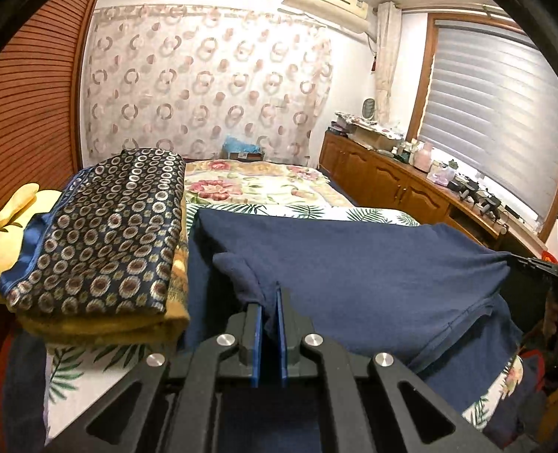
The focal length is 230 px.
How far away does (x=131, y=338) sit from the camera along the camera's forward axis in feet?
0.44

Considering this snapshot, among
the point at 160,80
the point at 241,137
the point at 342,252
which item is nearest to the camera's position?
the point at 342,252

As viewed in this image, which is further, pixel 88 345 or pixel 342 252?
pixel 342 252

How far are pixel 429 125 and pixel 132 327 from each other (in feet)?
7.45

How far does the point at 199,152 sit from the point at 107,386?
6.758 feet

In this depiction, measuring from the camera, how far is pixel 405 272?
0.662 ft

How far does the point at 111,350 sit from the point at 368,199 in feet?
6.23

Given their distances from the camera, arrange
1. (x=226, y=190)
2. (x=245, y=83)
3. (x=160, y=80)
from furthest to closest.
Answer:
(x=245, y=83)
(x=160, y=80)
(x=226, y=190)

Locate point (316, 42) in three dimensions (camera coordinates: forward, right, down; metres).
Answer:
(1.638, 0.377, -1.764)

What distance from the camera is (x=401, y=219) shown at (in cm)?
50.1

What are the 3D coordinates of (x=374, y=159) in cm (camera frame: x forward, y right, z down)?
(168.6, 77.5, -54.9)

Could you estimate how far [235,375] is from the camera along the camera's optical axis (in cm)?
6.0

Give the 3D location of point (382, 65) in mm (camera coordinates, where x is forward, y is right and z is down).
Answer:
(1653, 1031, -1589)

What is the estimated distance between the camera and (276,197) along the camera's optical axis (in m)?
1.12

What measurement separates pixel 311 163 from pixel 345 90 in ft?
2.99

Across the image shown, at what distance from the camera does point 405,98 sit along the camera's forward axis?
5.486 ft

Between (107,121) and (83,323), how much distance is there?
2.10 m

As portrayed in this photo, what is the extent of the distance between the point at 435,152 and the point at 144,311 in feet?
6.74

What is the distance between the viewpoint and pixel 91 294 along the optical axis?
11.3 centimetres

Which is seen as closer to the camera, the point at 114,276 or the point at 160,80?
the point at 114,276

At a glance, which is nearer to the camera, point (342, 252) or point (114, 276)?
point (114, 276)

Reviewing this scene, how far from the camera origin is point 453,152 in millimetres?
1391

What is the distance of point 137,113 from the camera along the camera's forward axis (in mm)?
1493
